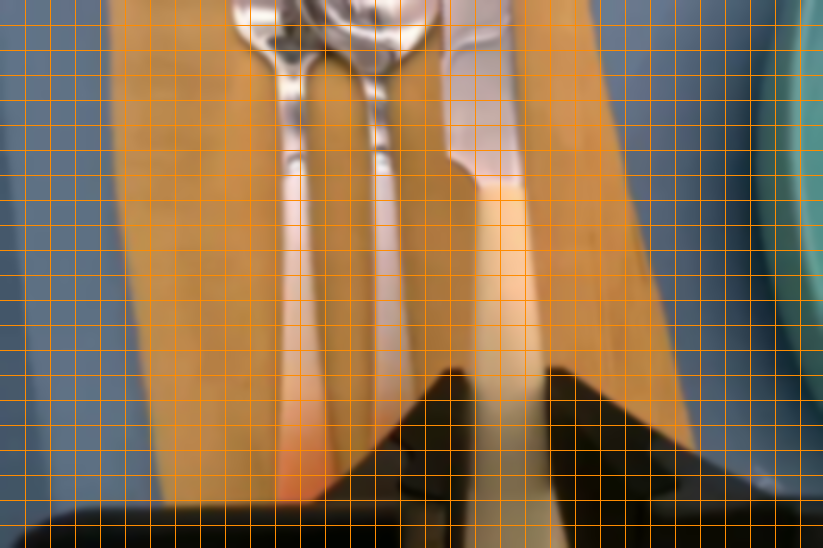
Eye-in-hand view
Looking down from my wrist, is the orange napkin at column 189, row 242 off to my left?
Yes.
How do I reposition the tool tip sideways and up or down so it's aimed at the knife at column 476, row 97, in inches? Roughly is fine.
0 inches left, then 2 inches up.
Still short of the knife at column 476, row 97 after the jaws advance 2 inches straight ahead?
No.
